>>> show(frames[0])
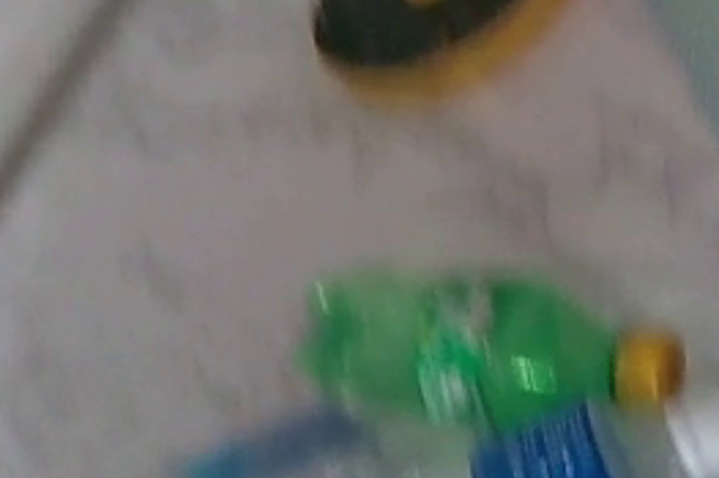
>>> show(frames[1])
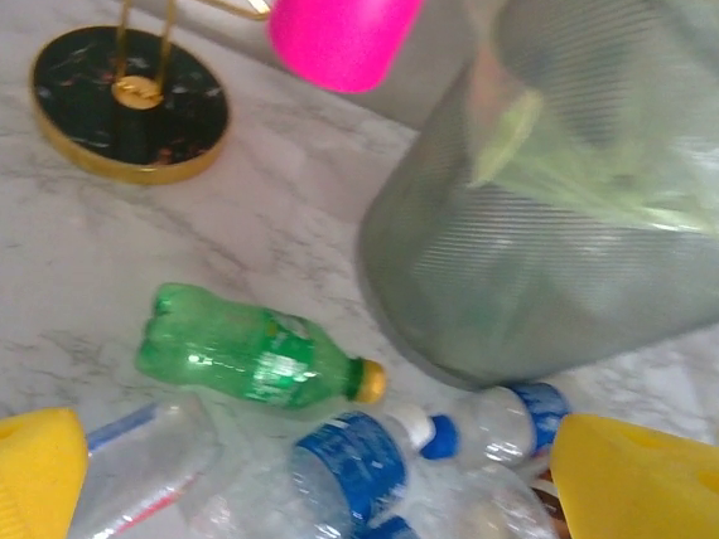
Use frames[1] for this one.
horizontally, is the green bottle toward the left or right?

Left.

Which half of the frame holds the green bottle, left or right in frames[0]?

Right.

